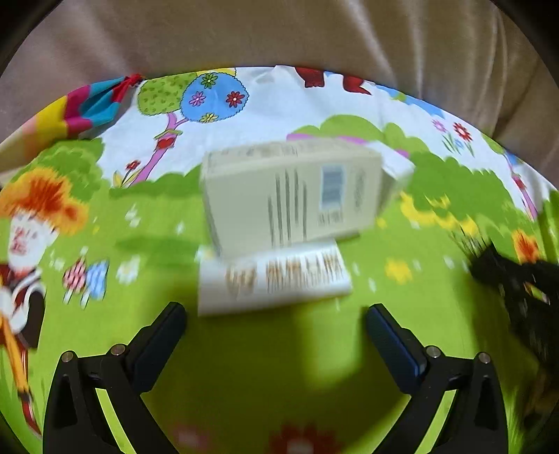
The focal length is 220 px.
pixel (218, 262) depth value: 11.4 centimeters
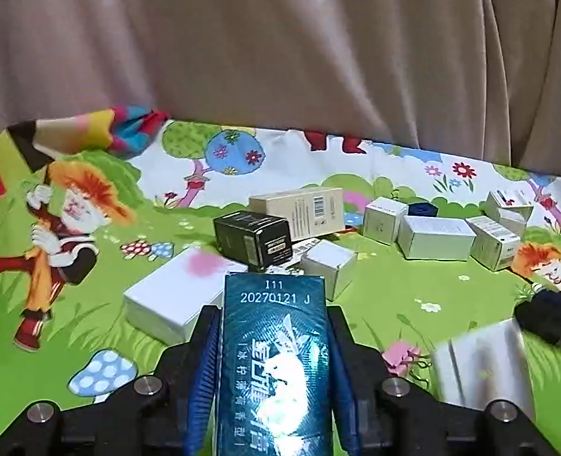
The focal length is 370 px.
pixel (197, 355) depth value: 9.3 centimeters
